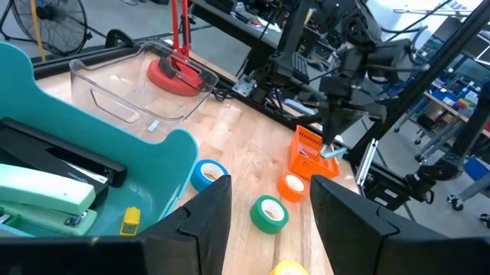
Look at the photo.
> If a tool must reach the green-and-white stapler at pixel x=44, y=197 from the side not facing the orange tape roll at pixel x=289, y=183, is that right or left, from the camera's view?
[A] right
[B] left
B
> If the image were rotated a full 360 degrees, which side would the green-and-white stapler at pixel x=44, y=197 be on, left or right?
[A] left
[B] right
A
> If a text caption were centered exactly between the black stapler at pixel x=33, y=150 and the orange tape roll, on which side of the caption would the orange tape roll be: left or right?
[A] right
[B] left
A
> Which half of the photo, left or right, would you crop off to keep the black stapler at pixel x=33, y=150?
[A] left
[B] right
B
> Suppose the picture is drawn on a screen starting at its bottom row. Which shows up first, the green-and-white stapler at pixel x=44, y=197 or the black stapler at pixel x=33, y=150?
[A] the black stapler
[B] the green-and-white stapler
B
